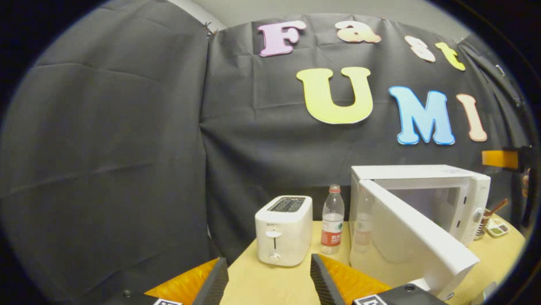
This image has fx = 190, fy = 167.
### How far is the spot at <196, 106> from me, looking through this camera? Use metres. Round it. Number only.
0.83

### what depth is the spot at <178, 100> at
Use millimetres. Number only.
727

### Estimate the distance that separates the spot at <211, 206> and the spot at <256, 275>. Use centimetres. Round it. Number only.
57

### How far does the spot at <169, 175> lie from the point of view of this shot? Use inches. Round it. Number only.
25

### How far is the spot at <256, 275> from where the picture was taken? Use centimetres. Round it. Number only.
38

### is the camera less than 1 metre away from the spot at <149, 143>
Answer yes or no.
yes

